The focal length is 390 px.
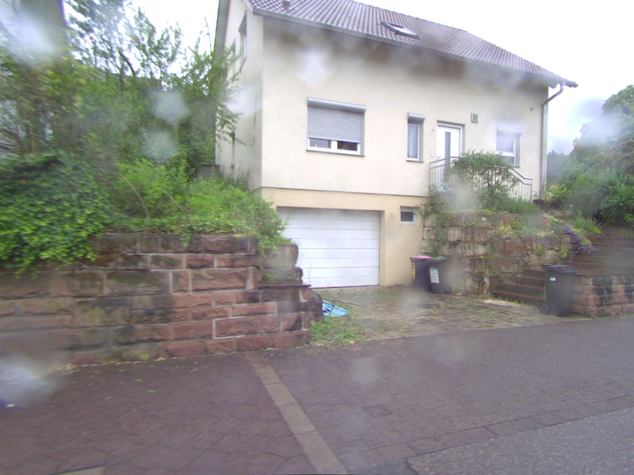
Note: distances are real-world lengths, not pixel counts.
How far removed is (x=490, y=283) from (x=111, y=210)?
27.1 feet

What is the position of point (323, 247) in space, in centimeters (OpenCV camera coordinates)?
(20, 26, 1089)

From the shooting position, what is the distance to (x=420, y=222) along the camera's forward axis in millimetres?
11773

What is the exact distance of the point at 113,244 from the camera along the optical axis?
4421 millimetres

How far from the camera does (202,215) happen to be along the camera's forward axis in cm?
568

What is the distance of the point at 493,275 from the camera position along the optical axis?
9.46 meters

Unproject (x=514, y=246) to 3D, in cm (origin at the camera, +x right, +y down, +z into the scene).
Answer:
(493, 22, 965)

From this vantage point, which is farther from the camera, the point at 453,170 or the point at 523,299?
the point at 453,170

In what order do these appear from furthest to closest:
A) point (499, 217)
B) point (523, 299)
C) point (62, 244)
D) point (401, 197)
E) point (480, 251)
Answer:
point (401, 197) > point (499, 217) > point (480, 251) > point (523, 299) > point (62, 244)

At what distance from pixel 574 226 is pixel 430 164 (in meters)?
4.27

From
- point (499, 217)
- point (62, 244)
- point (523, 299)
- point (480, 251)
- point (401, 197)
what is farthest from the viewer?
point (401, 197)

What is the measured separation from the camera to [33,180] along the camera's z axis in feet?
14.0

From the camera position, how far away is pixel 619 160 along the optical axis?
11.6 metres

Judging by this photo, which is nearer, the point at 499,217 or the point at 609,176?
the point at 499,217

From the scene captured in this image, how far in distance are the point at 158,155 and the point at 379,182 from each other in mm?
5964

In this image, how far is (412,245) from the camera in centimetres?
1166

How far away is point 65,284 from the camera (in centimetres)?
417

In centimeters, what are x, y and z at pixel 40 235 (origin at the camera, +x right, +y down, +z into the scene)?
(-280, -2, 399)

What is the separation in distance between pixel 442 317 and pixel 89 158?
610cm

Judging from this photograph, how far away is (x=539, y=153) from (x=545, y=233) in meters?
4.71

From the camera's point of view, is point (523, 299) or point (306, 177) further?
point (306, 177)

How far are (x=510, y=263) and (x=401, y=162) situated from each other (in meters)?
4.00

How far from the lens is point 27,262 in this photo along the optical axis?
13.0 ft
